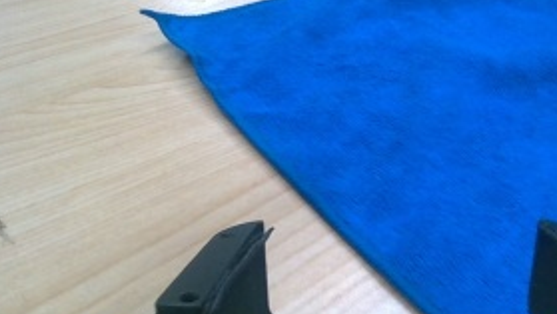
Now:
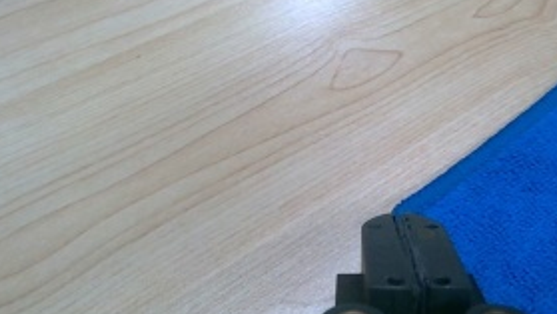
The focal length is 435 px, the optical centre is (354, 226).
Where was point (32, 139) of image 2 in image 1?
out of view
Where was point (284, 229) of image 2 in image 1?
[110, 62]
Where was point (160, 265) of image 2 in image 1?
[39, 71]
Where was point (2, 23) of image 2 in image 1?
out of view
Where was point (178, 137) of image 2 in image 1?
[64, 27]
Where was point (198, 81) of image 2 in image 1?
[82, 7]
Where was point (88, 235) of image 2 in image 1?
[3, 60]
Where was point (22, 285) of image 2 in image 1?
out of view
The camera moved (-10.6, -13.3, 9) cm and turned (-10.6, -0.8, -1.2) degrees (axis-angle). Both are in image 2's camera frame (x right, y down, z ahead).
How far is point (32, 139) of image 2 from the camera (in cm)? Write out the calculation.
Match in image 1: out of view, so can't triangulate
Estimated depth ≈ 12.7 cm
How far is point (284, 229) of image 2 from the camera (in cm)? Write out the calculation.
Match in image 1: (110, 62)
Lens distortion: small
Corrected for the turn = (110, 62) rotated by (10.6, 0.8, 1.2) degrees = (100, -42)
Disparity in y = -42 - 229 = -271 px
Pixels from centre = -42 - 226 = -268 px
Depth = (focal length · move down - pixels from centre · move ahead) / disparity = (435 · (-13.3) - (-268) · 9) / (-271) = (-5785.5 - (-2412)) / (-271) = -3373.5 / (-271) = 12.4 cm
